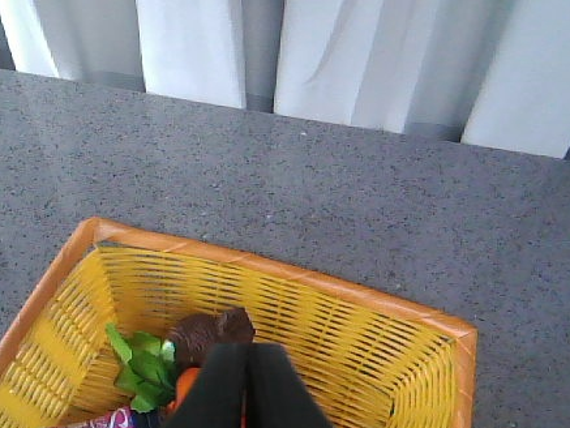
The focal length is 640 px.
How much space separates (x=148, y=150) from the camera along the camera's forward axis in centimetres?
59.0

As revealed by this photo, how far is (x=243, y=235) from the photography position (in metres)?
0.542

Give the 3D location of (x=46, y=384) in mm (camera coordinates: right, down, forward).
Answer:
(-158, 112, 414)

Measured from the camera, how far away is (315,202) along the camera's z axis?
56.9cm

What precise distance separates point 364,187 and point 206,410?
0.505m

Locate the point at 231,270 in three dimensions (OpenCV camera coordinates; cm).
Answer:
(-3.8, 4.0, 45.0)

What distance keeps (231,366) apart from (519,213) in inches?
20.60

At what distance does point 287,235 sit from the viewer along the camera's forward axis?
54.6cm

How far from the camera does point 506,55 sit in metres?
0.545

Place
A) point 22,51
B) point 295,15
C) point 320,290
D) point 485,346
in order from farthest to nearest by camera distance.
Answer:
1. point 22,51
2. point 295,15
3. point 485,346
4. point 320,290

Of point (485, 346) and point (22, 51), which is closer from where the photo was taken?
point (485, 346)

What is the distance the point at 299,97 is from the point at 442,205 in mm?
165

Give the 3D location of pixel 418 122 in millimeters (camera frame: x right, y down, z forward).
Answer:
(128, -89, 636)

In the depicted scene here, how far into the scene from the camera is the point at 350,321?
1.476 ft

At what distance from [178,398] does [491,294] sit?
10.68 inches

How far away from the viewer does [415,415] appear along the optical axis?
1.408ft

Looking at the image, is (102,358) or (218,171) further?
(218,171)

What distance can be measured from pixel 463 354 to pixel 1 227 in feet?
1.232

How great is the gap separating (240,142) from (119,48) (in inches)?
6.39

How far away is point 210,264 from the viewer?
451mm

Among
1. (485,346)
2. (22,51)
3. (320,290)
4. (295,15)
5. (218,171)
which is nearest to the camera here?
(320,290)

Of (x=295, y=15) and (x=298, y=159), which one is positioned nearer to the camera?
(x=295, y=15)

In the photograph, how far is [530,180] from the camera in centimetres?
60.3
